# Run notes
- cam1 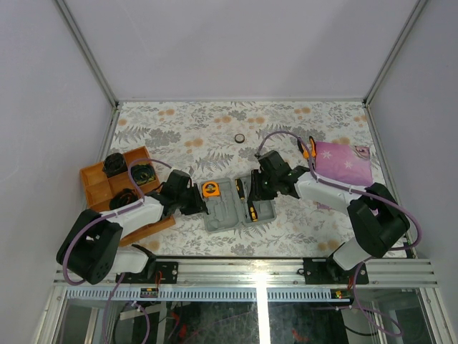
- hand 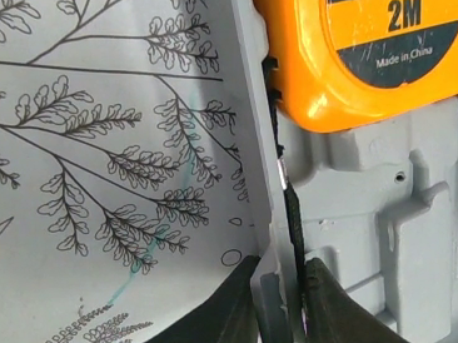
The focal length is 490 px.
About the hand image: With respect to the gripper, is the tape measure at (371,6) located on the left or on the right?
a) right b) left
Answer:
a
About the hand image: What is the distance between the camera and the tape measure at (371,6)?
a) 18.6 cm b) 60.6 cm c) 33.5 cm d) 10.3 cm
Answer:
d
